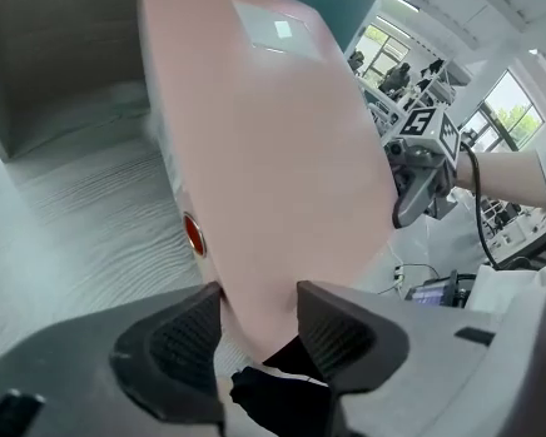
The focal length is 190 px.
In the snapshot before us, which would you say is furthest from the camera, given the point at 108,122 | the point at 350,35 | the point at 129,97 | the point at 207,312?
the point at 350,35

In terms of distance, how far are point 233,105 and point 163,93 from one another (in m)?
0.04

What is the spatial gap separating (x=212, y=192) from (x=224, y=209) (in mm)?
11

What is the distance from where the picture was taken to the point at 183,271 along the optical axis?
158 mm

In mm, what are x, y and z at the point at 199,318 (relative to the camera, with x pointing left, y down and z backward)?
(30, 44, -75)

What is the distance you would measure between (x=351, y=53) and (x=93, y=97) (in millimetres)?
533

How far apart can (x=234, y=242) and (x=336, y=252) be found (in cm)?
7.3

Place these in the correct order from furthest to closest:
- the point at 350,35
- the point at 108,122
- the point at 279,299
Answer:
the point at 350,35 > the point at 108,122 > the point at 279,299

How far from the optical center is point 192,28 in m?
0.08

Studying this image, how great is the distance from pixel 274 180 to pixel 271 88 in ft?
0.21

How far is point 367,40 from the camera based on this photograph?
11.297 ft

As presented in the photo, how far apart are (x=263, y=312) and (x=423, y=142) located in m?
0.28

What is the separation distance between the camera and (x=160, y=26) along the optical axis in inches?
2.80

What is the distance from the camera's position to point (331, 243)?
12.9cm

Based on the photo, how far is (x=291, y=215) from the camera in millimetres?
113

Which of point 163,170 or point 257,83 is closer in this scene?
point 257,83

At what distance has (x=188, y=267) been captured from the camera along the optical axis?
161 mm

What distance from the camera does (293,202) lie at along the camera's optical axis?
0.11m

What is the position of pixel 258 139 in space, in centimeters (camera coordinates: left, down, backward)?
(0.8, -4.5, -10.2)

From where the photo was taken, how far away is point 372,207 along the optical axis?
0.15 metres

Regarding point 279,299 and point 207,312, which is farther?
point 279,299

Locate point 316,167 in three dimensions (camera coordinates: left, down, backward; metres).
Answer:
(-0.029, -0.034, -0.122)

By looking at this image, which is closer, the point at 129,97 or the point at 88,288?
the point at 88,288
